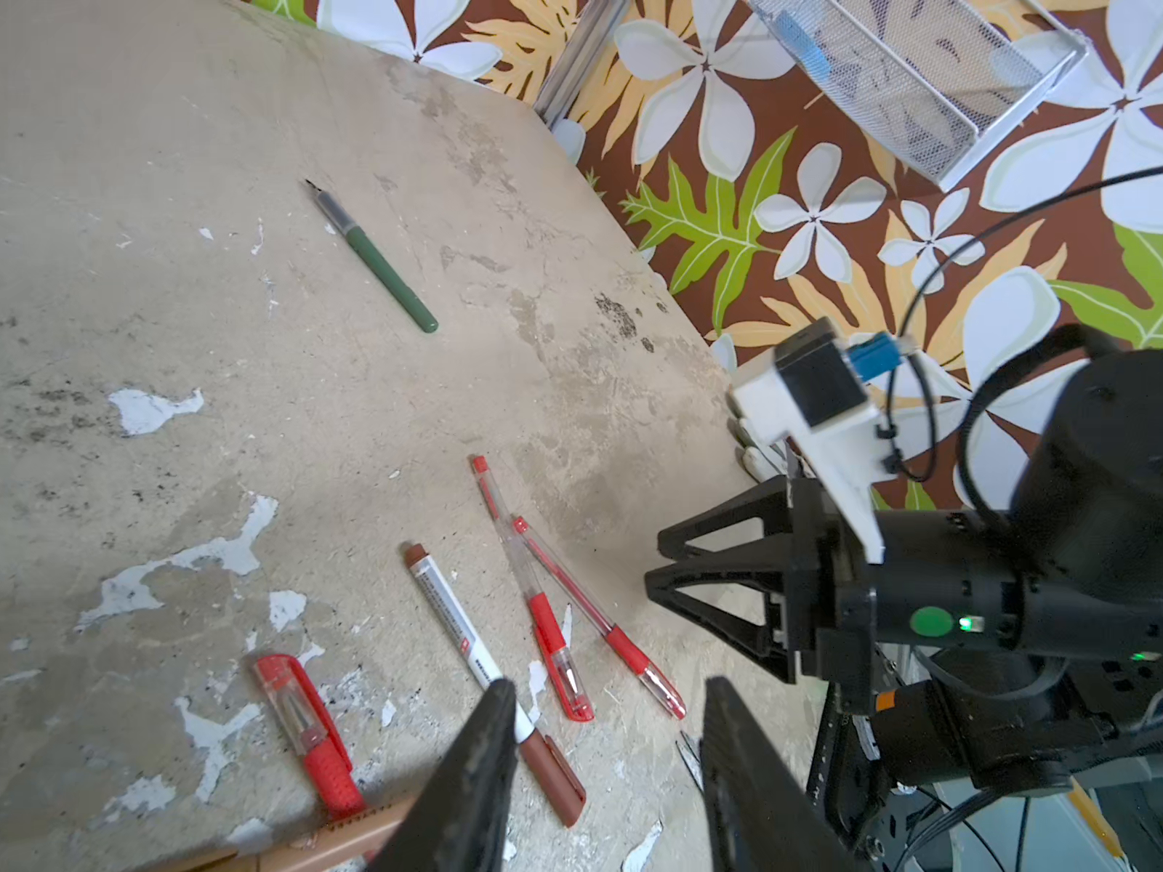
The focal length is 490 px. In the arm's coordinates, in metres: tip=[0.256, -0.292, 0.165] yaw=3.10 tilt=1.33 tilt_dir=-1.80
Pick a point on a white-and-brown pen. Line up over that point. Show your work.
White-and-brown pen: at (459, 634)
Going straight down, the gripper lands at: (374, 819)
Error right in the picture: about 0.019 m
Error up in the picture: about 0.070 m
Picture right, in the arm's axes = (cos(yaw), sin(yaw)) = (cos(3.10), sin(3.10)) = (-0.999, 0.042)
Picture up, in the arm's axes = (-sin(yaw), cos(yaw)) = (-0.042, -0.999)
Move = error right * picture right + error up * picture up = 0.019 * (-0.999, 0.042) + 0.070 * (-0.042, -0.999) = (-0.022, -0.069) m
New position = tip + move = (0.256, -0.292) + (-0.022, -0.069) = (0.234, -0.361) m
Length of the move = sqrt((-0.022)^2 + (-0.069)^2) = 0.072 m
Already lined up (within 0.02 m)? 0.072 >= 0.02, so no
